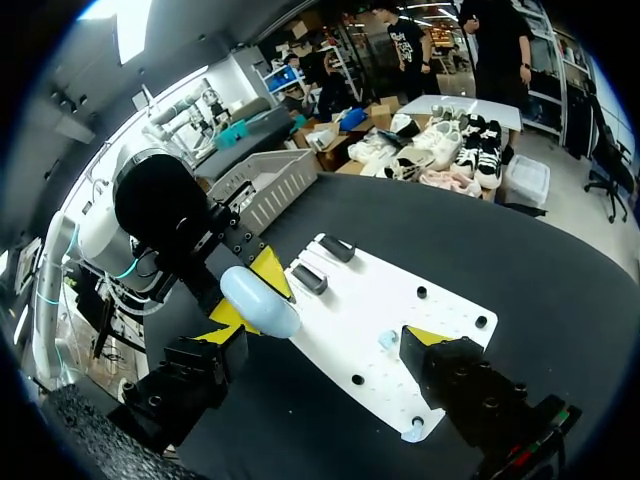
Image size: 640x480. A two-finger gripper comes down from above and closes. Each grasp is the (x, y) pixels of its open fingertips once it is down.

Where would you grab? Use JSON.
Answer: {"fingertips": [[374, 337], [405, 344]]}

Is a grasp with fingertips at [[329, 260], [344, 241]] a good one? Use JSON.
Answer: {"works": true}

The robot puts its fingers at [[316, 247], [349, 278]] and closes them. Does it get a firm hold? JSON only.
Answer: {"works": false, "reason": "slips"}

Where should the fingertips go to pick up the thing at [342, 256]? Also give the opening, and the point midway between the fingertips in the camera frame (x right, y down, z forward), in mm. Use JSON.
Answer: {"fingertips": [[330, 263], [349, 242]], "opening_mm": 43, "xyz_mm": [23, 3, 308]}

